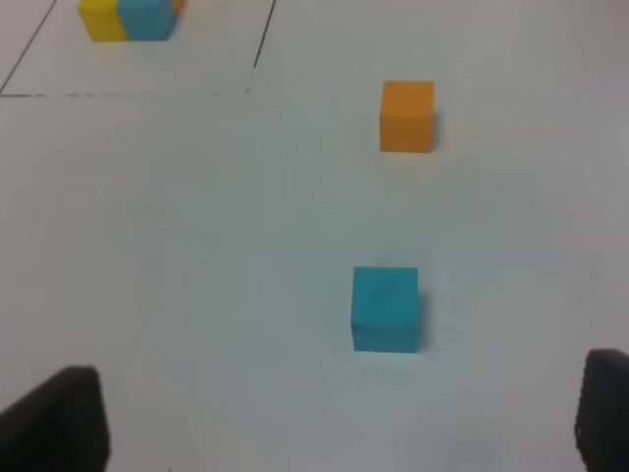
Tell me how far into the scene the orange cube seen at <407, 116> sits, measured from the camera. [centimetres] approx. 46 centimetres
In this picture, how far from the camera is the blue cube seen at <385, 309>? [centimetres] approx. 36 centimetres
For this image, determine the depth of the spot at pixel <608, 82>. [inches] approx. 21 inches
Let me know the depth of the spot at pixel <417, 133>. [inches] approx. 19 inches
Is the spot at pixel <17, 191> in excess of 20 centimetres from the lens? yes
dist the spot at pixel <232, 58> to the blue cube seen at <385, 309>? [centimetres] approx. 33 centimetres
